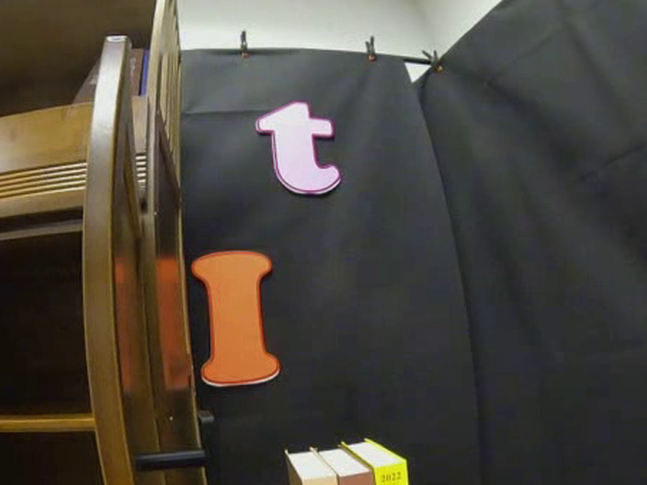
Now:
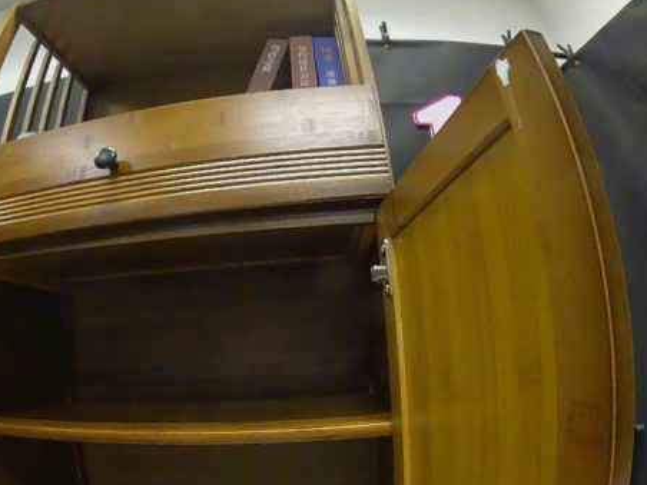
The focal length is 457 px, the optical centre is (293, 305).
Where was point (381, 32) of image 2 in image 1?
[240, 41]
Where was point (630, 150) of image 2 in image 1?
[479, 153]
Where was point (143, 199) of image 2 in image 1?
out of view
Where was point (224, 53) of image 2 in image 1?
[63, 65]
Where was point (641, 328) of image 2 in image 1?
[486, 328]
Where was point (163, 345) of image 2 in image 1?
out of view
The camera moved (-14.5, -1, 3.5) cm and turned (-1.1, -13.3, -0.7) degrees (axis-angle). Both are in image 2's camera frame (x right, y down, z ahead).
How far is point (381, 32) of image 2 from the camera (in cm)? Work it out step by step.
Match in image 1: (240, 41)
Lens distortion: too large to triangulate
Depth by eye: about 113.4 cm
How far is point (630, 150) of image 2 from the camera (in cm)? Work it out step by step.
Match in image 1: (479, 153)
Lens distortion: too large to triangulate
Depth by eye: about 87.6 cm
